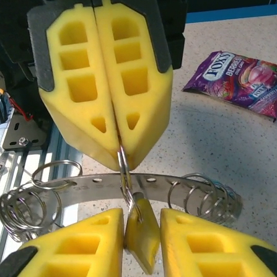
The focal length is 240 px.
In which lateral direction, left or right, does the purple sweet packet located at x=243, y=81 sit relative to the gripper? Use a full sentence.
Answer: From the hand's current position, the purple sweet packet located at x=243, y=81 is to the right.
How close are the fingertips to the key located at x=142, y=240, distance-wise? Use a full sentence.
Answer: From the end effector fingertips to the key located at x=142, y=240 it is 0.8 centimetres.
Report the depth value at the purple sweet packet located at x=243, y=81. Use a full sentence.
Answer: From the lens, the purple sweet packet located at x=243, y=81 is about 40.1 centimetres away.
